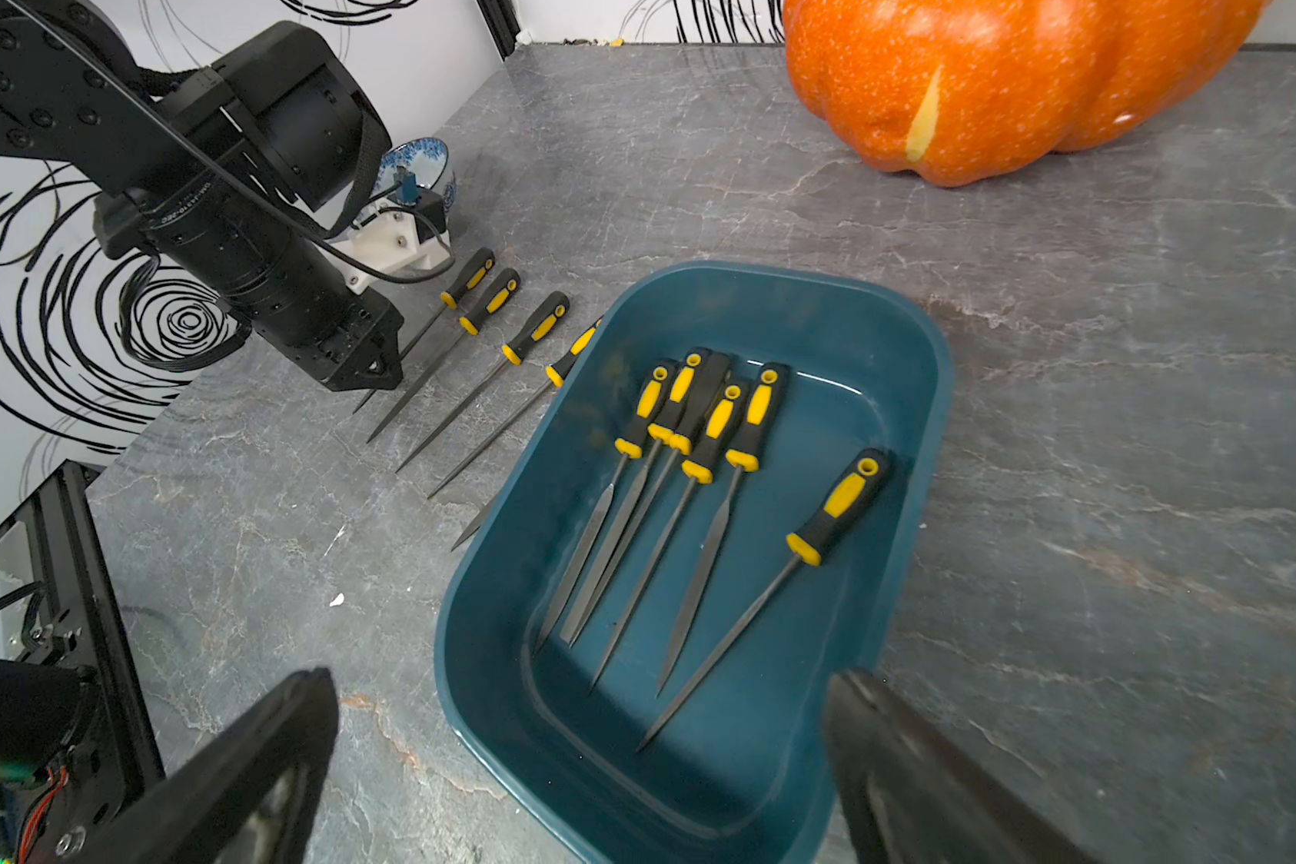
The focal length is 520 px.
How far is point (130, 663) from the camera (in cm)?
37.9
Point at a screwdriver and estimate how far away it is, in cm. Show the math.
Location: (863, 477)
Edge pixels: (643, 736), (886, 453)
Size in the image = sqrt((886 - 643)^2 + (736 - 453)^2) = 373 px
Physical size ≈ 16.7 cm
Distance = focal length * physical size / size in the image = 520 * 16.7 / 373 = 23.3 cm
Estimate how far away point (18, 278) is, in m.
0.488
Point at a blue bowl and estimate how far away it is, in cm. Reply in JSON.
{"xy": [725, 792], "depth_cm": 21.4}
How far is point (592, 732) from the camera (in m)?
0.244
